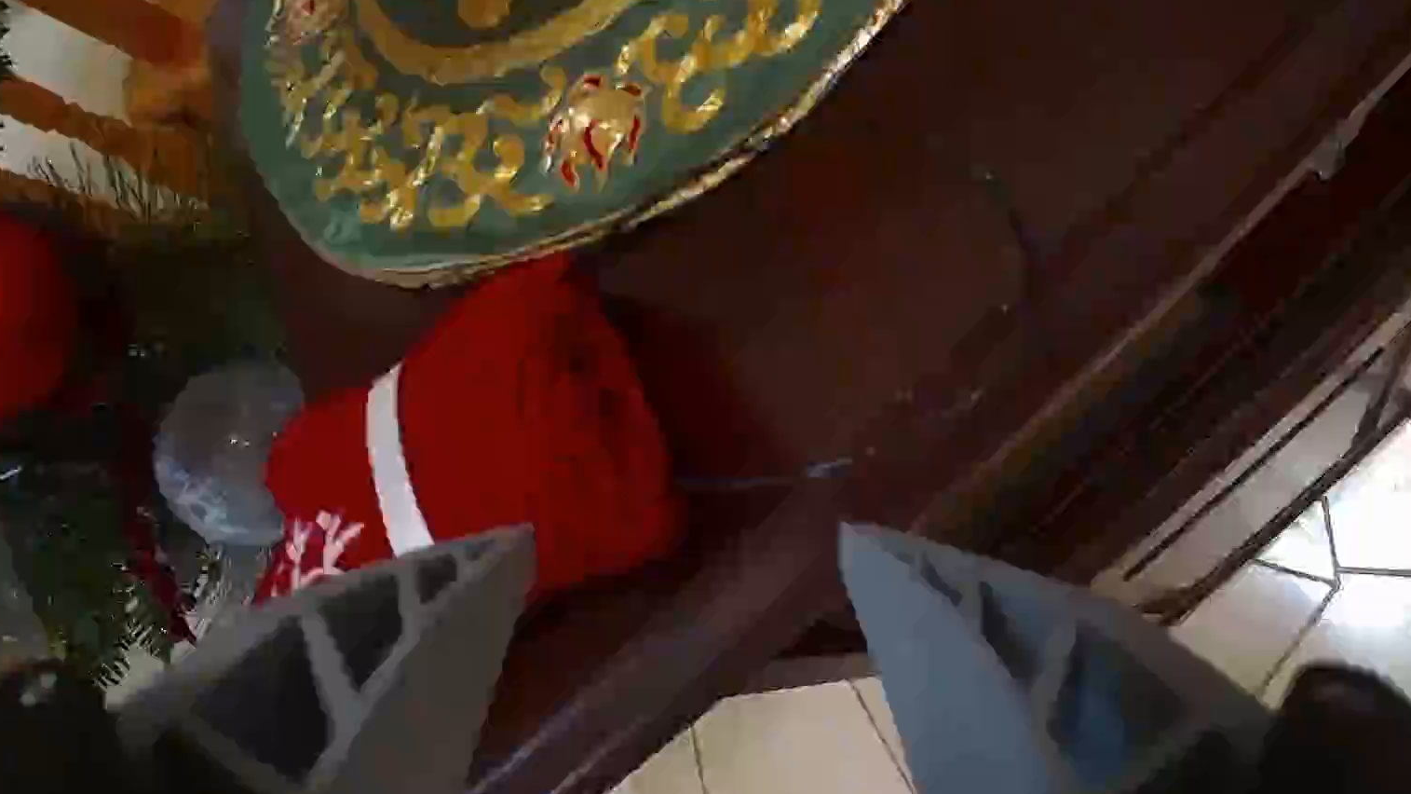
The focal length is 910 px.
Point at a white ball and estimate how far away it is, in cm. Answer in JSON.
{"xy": [219, 430], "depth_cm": 35.7}
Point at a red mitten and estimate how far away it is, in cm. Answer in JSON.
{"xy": [517, 417], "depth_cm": 12.7}
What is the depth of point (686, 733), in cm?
88.6
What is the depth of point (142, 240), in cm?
30.0
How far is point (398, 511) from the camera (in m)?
0.14
